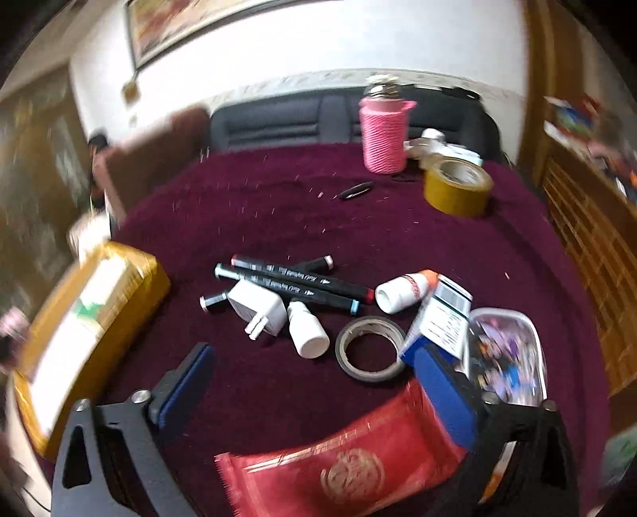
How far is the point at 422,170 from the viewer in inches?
16.11

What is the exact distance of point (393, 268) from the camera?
252 mm

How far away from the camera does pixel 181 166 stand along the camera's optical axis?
1.36 metres

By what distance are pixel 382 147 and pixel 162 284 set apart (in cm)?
39.6

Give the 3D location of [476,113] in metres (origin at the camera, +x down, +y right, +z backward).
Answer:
(-0.879, 0.878, -0.894)

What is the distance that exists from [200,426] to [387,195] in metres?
0.38

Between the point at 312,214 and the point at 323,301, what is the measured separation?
166mm

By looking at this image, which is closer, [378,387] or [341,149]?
[378,387]

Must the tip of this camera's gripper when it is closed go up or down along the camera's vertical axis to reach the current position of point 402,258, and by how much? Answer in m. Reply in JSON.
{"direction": "up", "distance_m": 0.054}

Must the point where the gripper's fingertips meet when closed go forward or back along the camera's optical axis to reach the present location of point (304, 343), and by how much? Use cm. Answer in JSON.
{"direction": "forward", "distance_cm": 4.7}

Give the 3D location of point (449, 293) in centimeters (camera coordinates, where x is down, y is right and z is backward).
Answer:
(1.5, 10.6, -17.3)

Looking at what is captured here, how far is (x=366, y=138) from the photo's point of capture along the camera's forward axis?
38.1 centimetres

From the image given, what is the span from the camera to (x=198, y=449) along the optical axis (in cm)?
14.2

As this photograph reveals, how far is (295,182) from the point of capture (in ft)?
1.38

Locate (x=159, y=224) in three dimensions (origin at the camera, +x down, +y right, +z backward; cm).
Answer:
(-9.6, -30.2, -39.8)

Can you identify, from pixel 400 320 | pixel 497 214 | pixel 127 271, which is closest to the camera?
pixel 400 320

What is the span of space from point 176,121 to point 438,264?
1744 mm

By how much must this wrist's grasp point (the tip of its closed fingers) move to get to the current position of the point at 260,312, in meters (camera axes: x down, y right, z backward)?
(-0.006, -0.044, -0.060)

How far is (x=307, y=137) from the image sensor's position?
1.25 m

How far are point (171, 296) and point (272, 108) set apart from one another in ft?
4.56

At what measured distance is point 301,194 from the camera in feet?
1.26

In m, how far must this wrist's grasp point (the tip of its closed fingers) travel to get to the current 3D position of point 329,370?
0.07

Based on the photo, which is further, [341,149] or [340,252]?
[341,149]

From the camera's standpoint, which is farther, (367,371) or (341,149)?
(341,149)

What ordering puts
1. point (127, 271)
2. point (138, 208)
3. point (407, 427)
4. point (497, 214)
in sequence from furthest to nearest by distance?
point (138, 208) → point (497, 214) → point (127, 271) → point (407, 427)

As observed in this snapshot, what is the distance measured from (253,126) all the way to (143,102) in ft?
4.55

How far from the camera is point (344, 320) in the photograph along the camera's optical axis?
0.22 m
